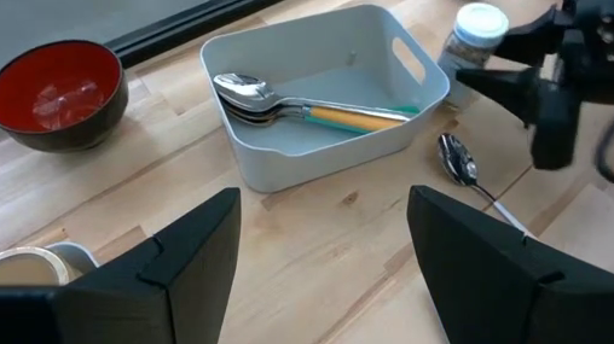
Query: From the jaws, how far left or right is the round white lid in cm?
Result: 15.8 cm to the right to line up with the round white lid.
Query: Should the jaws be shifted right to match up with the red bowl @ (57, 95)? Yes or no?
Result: No.
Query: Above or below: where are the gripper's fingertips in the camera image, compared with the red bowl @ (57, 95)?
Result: The gripper's fingertips appear below the red bowl @ (57, 95) in the camera image.
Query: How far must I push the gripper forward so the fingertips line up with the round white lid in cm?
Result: Something like 25.8 cm.
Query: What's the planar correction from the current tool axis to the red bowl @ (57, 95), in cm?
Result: The in-plane displacement from the gripper axis to the red bowl @ (57, 95) amounts to 23.4 cm to the left and 3.8 cm down.
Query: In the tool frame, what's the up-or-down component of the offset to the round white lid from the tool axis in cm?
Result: Looks like 2.6 cm up.
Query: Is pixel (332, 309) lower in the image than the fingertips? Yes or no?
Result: Yes.
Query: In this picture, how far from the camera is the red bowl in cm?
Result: I'd say 37.2 cm.
